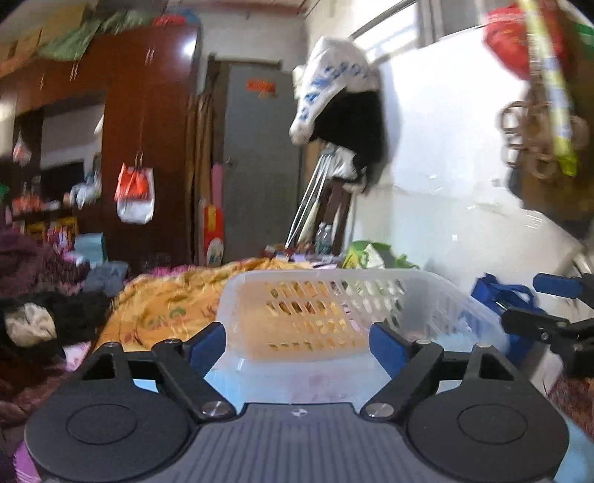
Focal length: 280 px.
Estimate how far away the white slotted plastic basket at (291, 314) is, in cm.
38.5
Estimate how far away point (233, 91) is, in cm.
221.0
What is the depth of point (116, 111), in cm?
169.7
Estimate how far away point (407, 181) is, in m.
1.13
